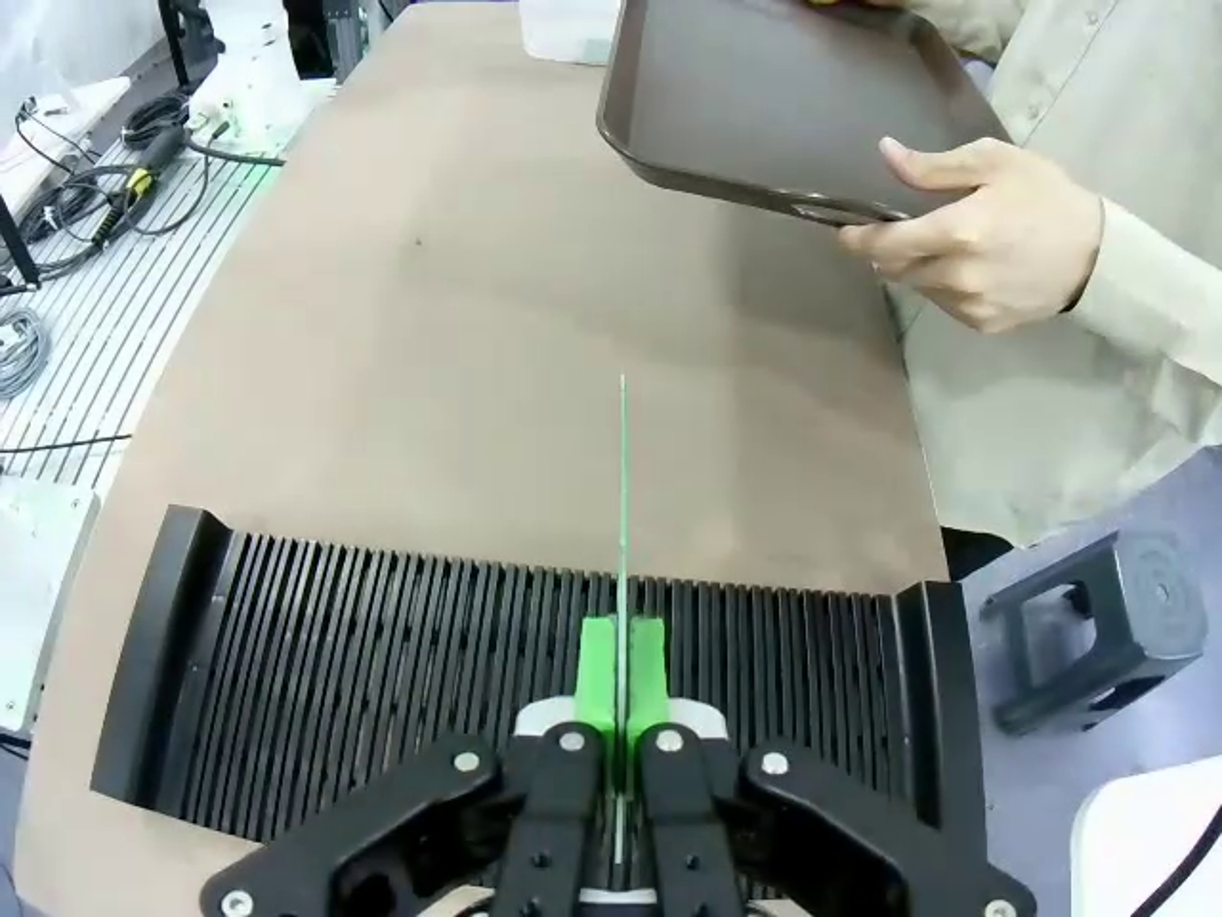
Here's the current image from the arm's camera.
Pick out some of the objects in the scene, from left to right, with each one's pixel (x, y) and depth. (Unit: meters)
- black cable: [54, 209], 0.744 m
- black cable: [170, 109], 0.889 m
- black slatted rack: [262, 681], 0.335 m
- gray plastic stool: [1148, 610], 0.969 m

